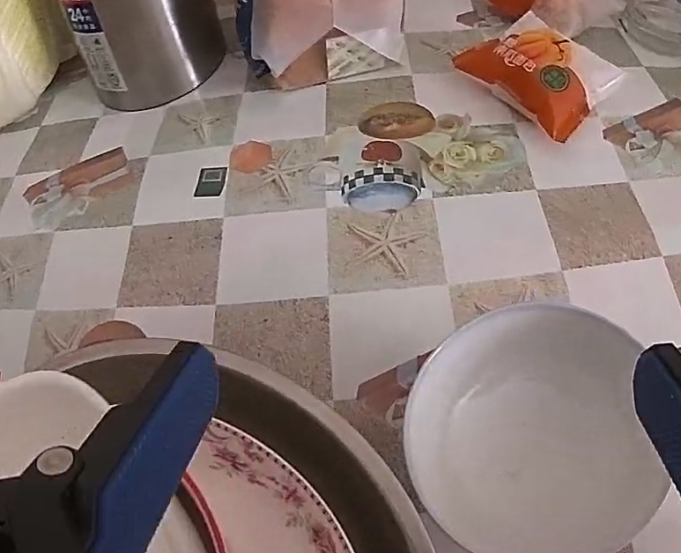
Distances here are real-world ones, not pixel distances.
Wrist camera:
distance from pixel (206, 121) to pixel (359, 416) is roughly 25.0 centimeters
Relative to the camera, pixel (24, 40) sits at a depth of 36.3 centimeters.
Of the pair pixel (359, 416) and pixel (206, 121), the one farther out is pixel (206, 121).
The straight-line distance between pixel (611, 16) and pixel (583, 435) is 37.5 centimeters.
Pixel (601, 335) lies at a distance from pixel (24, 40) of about 46.1 centimeters.
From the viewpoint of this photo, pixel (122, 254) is 33.2 centimeters away.
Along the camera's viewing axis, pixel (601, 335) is 21.5 centimeters out.
